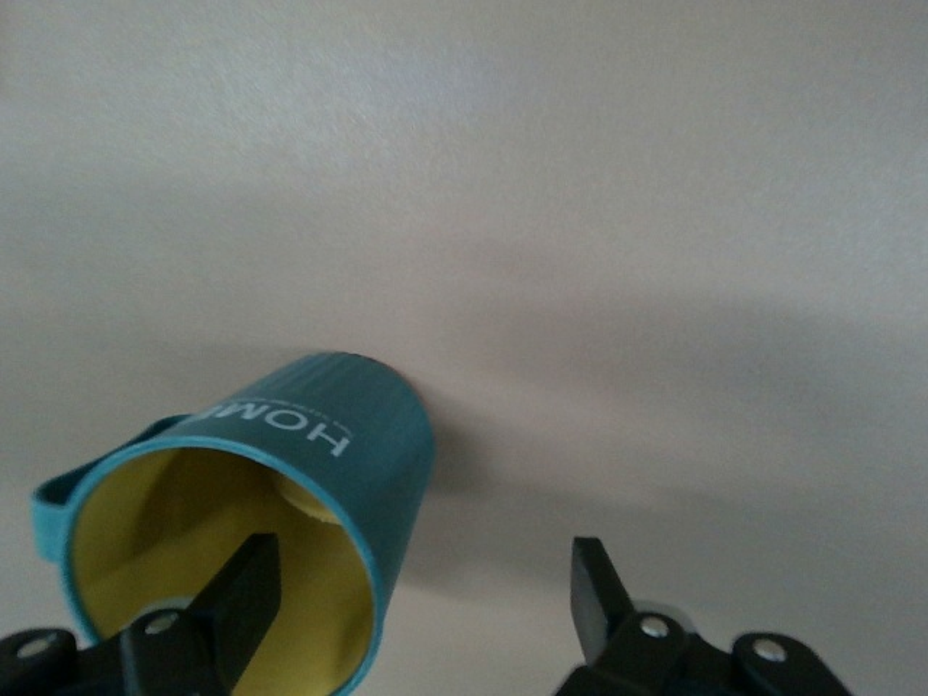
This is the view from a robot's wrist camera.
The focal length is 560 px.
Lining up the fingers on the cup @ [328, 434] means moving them 0.03 m left and 0.04 m up.
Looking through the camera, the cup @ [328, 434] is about 0.15 m away.
